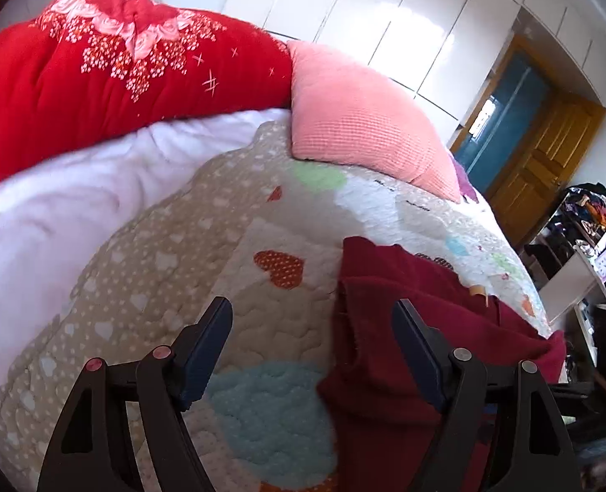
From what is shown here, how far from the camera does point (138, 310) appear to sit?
0.136 m

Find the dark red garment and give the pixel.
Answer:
(376, 335)

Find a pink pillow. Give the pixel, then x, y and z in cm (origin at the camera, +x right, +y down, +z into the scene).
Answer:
[356, 113], at (8.4, -20.9, 36.3)

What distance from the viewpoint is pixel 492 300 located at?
0.295m

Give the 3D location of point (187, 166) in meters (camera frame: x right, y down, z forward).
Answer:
(-0.133, -0.089, 0.264)

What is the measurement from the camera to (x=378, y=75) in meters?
0.433

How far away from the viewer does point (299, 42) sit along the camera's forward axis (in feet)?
1.574

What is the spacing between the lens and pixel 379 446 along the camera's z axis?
0.120m

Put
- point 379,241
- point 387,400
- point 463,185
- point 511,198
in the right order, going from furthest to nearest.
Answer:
1. point 511,198
2. point 463,185
3. point 379,241
4. point 387,400

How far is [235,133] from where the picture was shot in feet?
1.255

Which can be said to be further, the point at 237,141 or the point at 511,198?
the point at 511,198

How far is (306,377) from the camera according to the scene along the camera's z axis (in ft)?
0.510

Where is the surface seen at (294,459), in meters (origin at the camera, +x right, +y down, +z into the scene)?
(-0.006, 0.123, 0.111)

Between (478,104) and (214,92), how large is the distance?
107.67 inches

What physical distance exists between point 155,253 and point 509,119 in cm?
351.2

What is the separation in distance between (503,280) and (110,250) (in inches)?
21.26

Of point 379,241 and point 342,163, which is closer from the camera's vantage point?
point 379,241

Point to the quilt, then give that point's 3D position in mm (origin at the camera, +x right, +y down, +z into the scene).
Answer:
(155, 284), at (-101, 27, 155)

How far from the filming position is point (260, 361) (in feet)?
0.504

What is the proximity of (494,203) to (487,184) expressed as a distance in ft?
1.229

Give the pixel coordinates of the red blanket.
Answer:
(105, 72)
